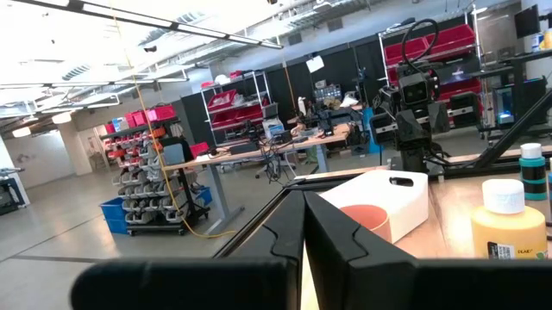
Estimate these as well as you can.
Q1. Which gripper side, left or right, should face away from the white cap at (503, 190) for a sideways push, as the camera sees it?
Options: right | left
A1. left

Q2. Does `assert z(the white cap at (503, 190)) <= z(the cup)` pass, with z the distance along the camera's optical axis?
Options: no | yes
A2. yes

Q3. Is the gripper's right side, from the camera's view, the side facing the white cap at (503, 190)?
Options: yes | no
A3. yes

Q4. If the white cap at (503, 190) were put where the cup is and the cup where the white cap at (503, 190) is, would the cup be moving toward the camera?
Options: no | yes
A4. yes

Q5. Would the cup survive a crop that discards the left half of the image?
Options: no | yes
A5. yes

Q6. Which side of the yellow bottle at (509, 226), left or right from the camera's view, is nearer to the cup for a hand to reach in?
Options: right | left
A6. left

